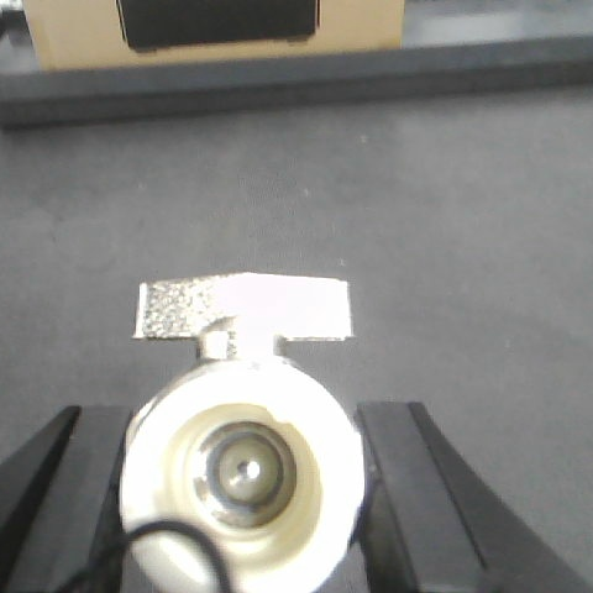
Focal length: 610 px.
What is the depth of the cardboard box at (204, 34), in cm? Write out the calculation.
Actual size: about 45.7 cm
Opposite edges: (31, 34), (400, 34)
Size in the image = 400 - 31 = 369 px
Distance = focal length * actual size / size in the image = 610 * 45.7 / 369 = 75.5 cm
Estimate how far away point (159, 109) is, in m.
0.826
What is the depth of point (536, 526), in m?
0.450
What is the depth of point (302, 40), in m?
0.740
